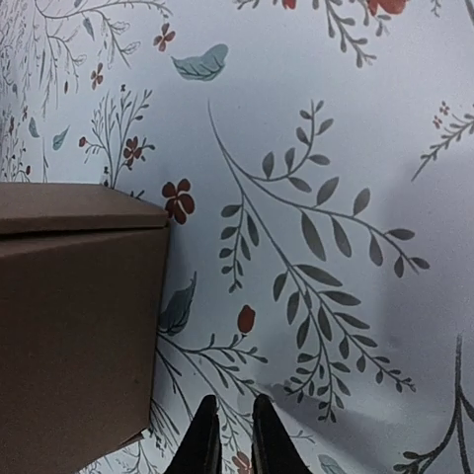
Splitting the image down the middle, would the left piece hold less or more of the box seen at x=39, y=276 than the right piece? more
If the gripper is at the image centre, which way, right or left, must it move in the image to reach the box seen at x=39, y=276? left
